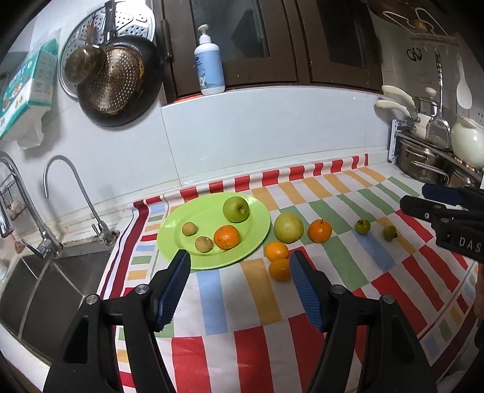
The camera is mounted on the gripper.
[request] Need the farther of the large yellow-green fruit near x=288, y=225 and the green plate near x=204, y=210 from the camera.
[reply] The green plate.
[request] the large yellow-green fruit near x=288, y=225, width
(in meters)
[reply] Roughly 0.046 meters.
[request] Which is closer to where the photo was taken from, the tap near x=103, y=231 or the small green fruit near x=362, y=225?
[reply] The small green fruit.
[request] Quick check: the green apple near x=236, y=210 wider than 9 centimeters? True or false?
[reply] False.
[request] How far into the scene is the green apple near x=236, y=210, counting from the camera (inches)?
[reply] Roughly 13.4 inches.
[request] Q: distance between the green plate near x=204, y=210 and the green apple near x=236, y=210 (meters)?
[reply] Roughly 0.099 meters.
